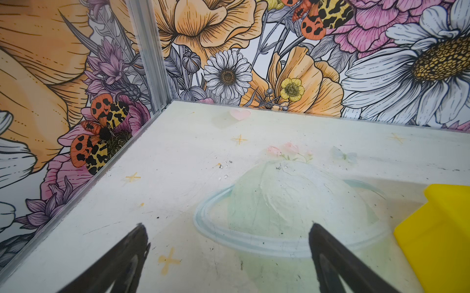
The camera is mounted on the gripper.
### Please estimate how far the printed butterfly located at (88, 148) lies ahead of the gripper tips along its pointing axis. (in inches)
Approx. 8 in.

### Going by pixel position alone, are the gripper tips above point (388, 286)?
Yes.

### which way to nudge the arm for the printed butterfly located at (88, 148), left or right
Left.

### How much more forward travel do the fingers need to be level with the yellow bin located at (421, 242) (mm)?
Approx. 42 mm.

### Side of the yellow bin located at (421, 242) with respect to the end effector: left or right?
Right.

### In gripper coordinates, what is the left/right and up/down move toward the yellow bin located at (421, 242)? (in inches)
8 in right / 3 in down.

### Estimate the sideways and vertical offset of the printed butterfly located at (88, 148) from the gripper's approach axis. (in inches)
10 in left / 2 in down.

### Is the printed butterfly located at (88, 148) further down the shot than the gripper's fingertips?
No.

